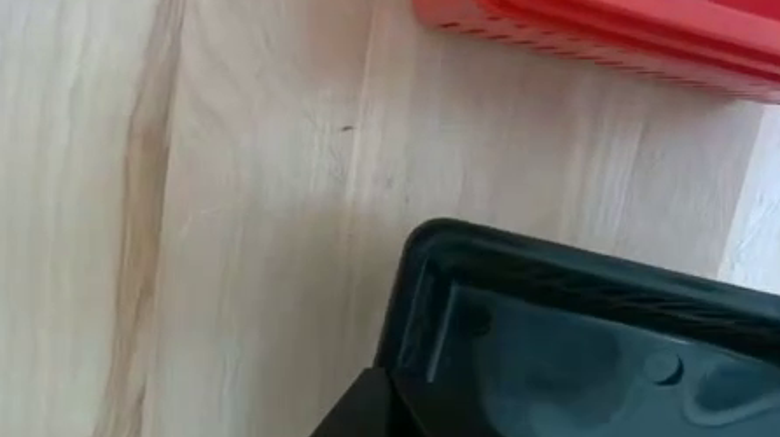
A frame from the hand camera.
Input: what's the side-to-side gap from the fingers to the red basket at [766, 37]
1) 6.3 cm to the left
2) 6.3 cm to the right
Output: 2
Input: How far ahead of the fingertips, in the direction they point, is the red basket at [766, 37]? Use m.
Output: 0.007 m
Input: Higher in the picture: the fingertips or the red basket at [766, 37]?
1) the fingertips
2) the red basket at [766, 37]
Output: 2
